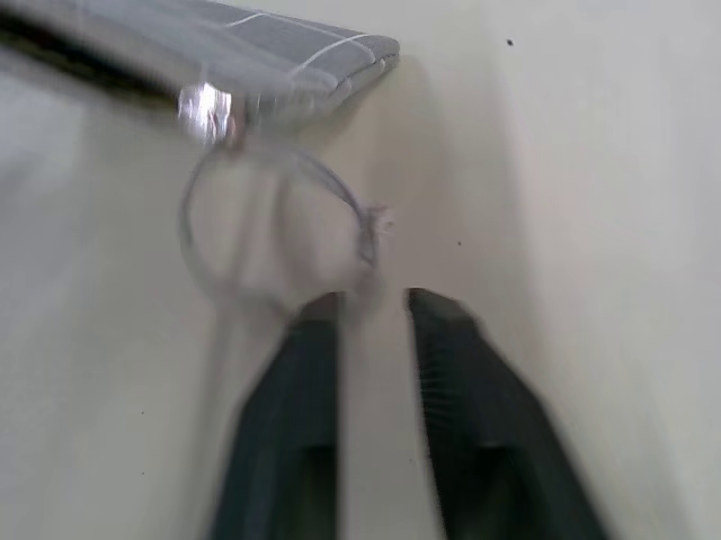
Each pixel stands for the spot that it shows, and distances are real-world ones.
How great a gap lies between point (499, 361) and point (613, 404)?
5.4 centimetres

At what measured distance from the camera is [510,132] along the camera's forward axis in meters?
0.16

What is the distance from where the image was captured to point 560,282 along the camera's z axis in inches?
4.93

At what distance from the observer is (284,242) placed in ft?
0.52

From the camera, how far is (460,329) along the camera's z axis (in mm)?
78

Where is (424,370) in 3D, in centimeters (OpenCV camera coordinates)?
(1.2, 1.8, 8.1)

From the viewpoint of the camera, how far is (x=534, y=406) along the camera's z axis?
66 mm

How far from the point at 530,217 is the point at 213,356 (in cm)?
10.9

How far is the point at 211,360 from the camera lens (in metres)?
0.14

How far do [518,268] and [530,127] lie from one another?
0.06 metres

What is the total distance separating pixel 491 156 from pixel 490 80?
0.137 ft

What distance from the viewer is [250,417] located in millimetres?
63

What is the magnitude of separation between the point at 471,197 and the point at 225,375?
9.7 cm

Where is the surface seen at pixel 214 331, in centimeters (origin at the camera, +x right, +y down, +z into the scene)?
(-4.7, 2.0, 14.7)

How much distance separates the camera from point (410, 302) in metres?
0.09

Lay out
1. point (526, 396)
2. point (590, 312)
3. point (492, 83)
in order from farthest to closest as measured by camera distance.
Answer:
point (492, 83) > point (590, 312) > point (526, 396)

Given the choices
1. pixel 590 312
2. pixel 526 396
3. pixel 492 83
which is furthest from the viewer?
pixel 492 83

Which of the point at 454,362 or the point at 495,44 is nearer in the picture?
the point at 454,362

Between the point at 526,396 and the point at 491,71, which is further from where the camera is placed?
the point at 491,71

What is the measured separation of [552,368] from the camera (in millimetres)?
114

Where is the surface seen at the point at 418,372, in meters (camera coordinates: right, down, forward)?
(0.011, 0.019, 0.084)

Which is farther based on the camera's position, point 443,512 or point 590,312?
point 590,312

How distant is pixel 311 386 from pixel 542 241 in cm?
9.6
